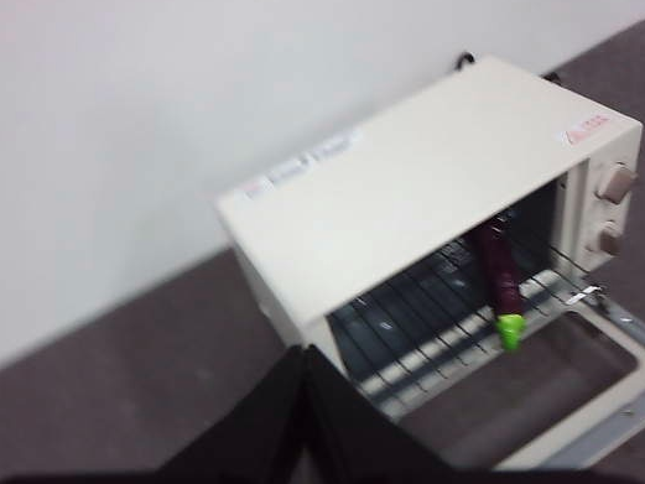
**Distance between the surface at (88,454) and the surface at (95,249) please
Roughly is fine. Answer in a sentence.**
From the surface at (88,454) to the surface at (95,249) it is 10 inches.

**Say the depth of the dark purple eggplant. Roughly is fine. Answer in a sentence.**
The dark purple eggplant is at a depth of 22 inches.

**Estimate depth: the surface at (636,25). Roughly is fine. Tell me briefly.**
The scene depth at the surface at (636,25) is 40 inches.

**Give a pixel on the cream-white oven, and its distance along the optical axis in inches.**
(417,182), 21 inches

